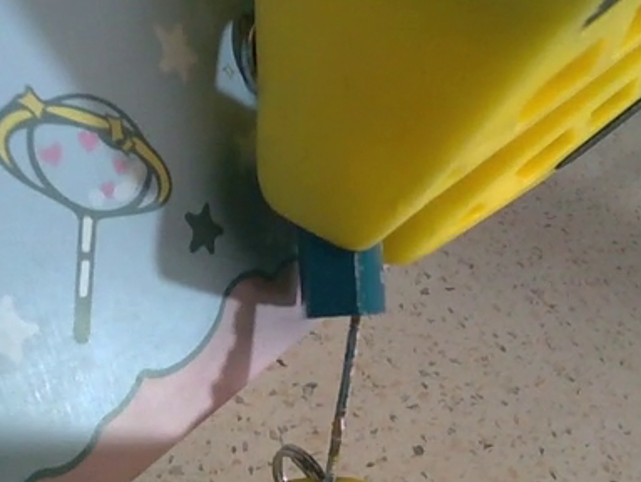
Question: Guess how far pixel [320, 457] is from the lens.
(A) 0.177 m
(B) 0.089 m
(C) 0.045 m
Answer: (A) 0.177 m

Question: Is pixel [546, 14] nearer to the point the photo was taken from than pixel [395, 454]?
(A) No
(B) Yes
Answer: (B) Yes

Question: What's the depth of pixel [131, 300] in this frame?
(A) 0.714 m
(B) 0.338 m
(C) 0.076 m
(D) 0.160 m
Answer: (C) 0.076 m

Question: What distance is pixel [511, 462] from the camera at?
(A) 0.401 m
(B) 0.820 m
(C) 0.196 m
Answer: (C) 0.196 m

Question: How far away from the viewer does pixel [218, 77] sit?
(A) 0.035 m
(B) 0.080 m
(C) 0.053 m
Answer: (B) 0.080 m

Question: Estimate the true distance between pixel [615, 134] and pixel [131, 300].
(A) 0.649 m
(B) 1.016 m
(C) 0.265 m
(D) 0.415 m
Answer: (D) 0.415 m

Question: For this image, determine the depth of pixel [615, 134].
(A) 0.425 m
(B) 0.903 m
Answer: (A) 0.425 m

